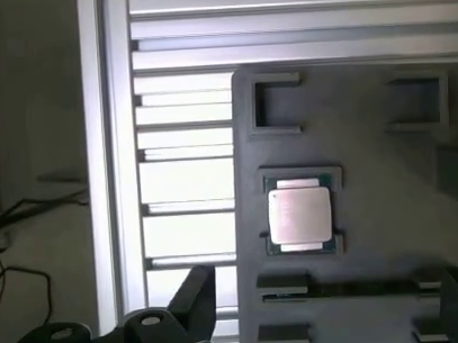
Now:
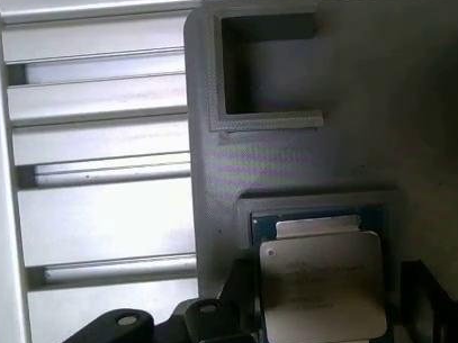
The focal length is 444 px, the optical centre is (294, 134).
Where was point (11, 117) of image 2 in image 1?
[137, 123]
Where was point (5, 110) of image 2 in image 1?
[133, 120]
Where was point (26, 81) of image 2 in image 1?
[145, 104]
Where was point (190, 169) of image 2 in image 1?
[233, 153]
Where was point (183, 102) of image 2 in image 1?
[230, 118]
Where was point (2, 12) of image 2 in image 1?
[134, 67]
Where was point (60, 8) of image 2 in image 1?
[165, 66]
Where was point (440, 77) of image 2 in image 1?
[365, 108]
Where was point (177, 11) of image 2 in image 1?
[227, 69]
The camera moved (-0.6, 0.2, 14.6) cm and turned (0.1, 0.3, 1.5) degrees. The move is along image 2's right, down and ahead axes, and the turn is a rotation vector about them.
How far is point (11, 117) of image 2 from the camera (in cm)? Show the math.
In image 1: (137, 123)
Lens distortion: small
With the camera's turn undone = (137, 123) rotated by (-0.1, -0.3, -1.5) degrees = (134, 128)
Shift in x = 134 − 11 = 123 px
Pixels from centre = 134 − 294 = -160 px
Depth = (focal length × move right − pixels from centre × move ahead) / shift = (444 × (-0.6) − (-160) × 14.6) / 123 = (-266.4 − (-2336)) / 123 = 2069.6 / 123 = 16.8 cm
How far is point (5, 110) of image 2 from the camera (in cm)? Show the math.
In image 1: (133, 120)
Lens distortion: small
With the camera's turn undone = (133, 120) rotated by (-0.1, -0.3, -1.5) degrees = (130, 125)
Shift in x = 130 − 5 = 125 px
Pixels from centre = 130 − 294 = -164 px
Depth = (focal length × move right − pixels from centre × move ahead) / shift = (444 × (-0.6) − (-164) × 14.6) / 125 = (-266.4 − (-2394.4)) / 125 = 2128 / 125 = 17.0 cm
